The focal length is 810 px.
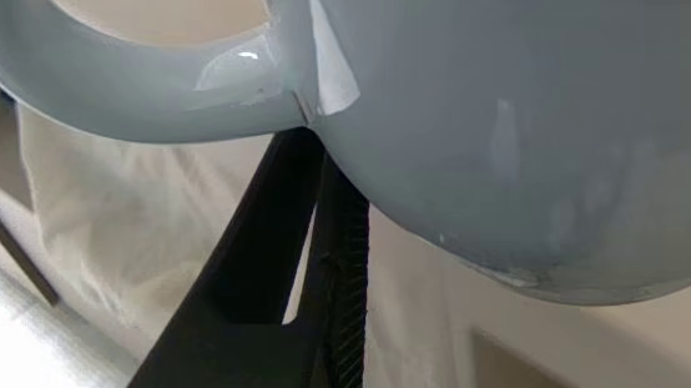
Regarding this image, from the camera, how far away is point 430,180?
0.286 ft

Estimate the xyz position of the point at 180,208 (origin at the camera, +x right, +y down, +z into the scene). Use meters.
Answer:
(-0.168, 0.013, 0.919)

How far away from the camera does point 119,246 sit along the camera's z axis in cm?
100.7

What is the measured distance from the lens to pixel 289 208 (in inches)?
4.18

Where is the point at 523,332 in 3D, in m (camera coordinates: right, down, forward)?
(0.077, 0.060, 0.351)

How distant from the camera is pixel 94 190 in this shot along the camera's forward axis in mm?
1014

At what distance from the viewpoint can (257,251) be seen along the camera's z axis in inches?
3.96

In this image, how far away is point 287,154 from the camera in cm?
11.1

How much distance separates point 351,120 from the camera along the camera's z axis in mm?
89

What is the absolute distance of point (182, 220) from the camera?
3.050 feet

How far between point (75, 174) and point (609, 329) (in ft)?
2.729

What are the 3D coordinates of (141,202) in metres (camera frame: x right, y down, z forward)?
(-0.219, 0.007, 0.978)

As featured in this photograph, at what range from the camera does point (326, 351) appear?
0.090 m
